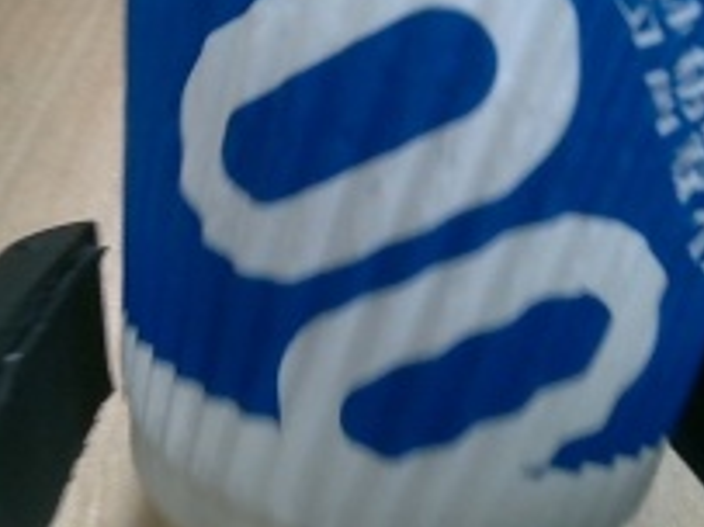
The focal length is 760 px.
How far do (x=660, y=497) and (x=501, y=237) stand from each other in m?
0.122

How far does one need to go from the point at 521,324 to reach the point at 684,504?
0.389 feet

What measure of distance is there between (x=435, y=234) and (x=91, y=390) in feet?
0.162

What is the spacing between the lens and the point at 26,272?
0.259ft

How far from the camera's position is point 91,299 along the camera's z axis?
85 millimetres

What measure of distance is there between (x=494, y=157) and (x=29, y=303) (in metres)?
0.049

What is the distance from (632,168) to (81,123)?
0.455ft

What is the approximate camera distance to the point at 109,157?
163 mm

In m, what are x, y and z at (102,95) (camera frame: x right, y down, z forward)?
(-0.058, -0.039, 0.169)

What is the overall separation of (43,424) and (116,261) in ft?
0.283

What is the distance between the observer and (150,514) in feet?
0.452

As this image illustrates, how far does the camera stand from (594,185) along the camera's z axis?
5.6cm

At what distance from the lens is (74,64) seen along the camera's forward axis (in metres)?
0.171

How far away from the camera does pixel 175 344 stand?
0.243 feet

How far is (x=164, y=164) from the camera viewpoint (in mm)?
62

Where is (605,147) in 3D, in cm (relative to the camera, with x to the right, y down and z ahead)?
(1.8, -0.8, 5.5)

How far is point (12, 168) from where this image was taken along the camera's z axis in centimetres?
15.8

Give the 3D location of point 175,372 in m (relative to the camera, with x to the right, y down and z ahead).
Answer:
(-0.019, 0.012, 0.079)
